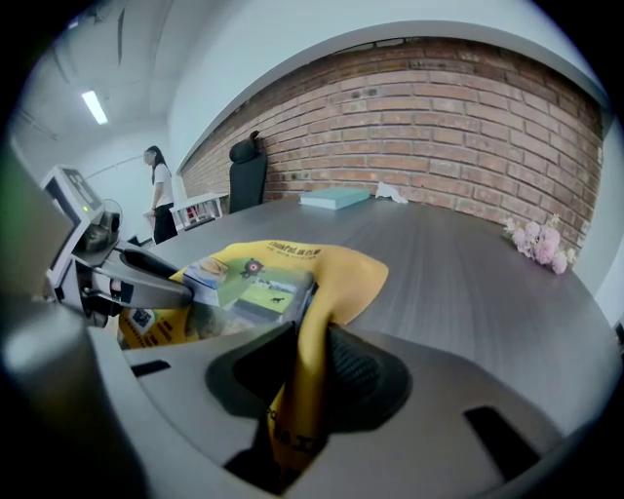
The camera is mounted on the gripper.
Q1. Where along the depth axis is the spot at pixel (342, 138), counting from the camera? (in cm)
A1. 55.0

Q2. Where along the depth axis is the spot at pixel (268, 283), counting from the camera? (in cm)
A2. 16.9

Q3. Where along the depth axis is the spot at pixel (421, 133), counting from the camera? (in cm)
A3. 36.8

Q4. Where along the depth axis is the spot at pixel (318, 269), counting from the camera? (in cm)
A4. 17.0

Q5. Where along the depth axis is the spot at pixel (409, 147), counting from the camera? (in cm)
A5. 41.9

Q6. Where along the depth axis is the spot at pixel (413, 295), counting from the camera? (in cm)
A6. 13.7

